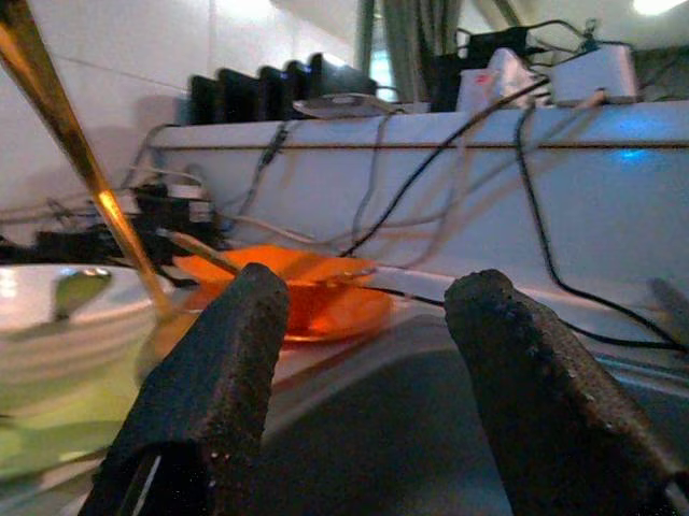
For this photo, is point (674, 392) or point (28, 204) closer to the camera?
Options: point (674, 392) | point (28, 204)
point (674, 392)
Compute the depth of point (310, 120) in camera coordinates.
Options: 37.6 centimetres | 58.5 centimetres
58.5 centimetres
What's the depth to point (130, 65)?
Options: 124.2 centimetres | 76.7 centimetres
76.7 centimetres
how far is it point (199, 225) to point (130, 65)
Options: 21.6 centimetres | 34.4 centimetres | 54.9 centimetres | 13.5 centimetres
34.4 centimetres
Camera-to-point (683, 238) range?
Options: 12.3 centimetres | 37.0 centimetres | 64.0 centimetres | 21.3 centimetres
37.0 centimetres
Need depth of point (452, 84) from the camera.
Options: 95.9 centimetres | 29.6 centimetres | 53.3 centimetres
53.3 centimetres
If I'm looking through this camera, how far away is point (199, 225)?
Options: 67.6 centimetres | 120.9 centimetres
67.6 centimetres
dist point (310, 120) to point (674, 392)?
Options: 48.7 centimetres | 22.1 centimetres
48.7 centimetres
